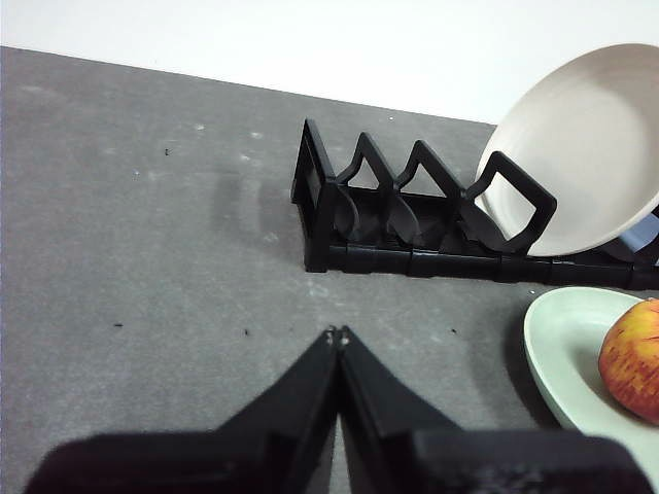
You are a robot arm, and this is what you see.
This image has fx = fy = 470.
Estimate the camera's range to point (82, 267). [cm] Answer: 30.5 cm.
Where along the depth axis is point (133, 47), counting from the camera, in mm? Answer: 662 mm.
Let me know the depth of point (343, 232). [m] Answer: 0.372 m.
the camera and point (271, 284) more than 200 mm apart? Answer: Yes.
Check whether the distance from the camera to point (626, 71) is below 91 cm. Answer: Yes.
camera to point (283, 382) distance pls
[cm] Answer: 9.6 cm.
